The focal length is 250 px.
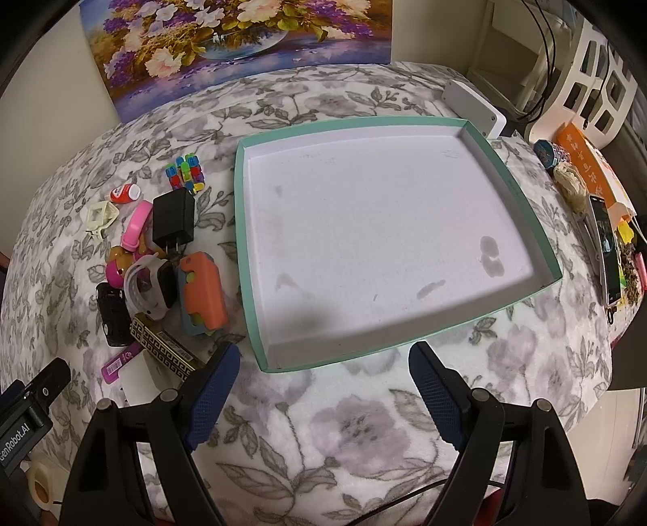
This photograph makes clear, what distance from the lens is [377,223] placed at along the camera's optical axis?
8.41 inches

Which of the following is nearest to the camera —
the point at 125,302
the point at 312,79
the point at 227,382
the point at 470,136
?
the point at 227,382

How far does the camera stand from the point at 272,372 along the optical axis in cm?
14.8

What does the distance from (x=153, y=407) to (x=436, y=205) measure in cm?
26.0

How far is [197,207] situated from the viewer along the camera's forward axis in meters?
0.232

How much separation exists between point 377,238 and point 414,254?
3.5 centimetres

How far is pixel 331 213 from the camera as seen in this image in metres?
0.219

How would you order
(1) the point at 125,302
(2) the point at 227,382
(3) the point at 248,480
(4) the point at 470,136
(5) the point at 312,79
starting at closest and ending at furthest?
(2) the point at 227,382 < (3) the point at 248,480 < (1) the point at 125,302 < (4) the point at 470,136 < (5) the point at 312,79

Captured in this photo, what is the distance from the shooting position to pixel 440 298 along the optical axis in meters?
0.189

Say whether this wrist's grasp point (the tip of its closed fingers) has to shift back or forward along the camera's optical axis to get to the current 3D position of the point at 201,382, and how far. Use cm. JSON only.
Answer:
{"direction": "back", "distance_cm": 5.2}

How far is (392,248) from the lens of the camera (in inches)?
8.08

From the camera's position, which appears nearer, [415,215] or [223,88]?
[415,215]

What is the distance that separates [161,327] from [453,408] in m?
0.213

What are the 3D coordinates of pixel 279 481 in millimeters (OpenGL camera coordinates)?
(-33, -158, -143)

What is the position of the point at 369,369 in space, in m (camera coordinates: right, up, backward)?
(0.035, -0.068, -0.175)

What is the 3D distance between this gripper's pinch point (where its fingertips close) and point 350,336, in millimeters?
57

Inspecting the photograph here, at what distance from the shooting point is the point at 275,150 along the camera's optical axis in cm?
24.6

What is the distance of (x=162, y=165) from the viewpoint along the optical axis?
0.260 meters

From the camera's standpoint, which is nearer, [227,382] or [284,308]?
[227,382]

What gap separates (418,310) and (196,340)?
0.185m

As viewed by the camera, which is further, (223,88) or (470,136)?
(223,88)

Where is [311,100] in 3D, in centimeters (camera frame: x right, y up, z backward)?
(-1.5, 25.5, -29.0)

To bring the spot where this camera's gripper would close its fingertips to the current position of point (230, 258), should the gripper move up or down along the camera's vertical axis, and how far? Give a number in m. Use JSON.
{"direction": "up", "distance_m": 0.054}

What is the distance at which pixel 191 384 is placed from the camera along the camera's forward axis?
0.075 m

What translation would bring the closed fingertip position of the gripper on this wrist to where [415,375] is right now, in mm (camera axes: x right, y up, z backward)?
(42, -9, 26)

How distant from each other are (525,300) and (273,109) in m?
0.389

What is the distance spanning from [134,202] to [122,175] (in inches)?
3.21
